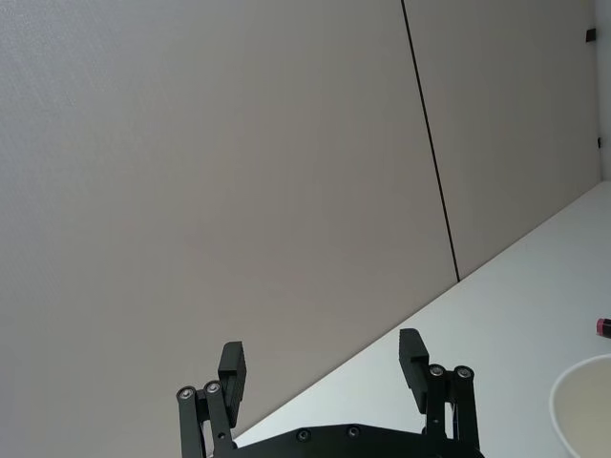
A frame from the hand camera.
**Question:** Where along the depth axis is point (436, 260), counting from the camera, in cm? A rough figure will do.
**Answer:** 48

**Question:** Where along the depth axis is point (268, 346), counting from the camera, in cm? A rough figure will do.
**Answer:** 38

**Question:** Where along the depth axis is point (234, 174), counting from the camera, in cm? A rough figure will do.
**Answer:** 34

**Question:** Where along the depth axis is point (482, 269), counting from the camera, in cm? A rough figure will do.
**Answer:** 52

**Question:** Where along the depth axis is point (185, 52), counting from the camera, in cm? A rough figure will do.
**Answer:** 30

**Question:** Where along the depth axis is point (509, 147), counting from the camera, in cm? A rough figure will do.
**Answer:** 53

